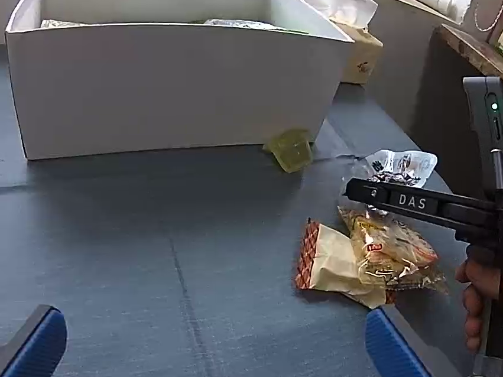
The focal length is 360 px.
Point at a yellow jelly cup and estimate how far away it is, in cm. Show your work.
Location: (291, 149)
Edge pixels: (276, 163), (309, 133)
Apparent size = √((309 - 276)² + (163 - 133)²) = 45 px
Physical size ≈ 4.2 cm
Distance from the camera = focal length × physical size / apparent size = 360 × 4.2 / 45 = 33.6 cm
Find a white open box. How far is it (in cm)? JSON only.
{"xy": [166, 78], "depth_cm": 26.6}
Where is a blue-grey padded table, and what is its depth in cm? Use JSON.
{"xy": [119, 267], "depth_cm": 23.7}
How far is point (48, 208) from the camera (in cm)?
25.6
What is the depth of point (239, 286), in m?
0.244
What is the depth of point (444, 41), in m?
0.578
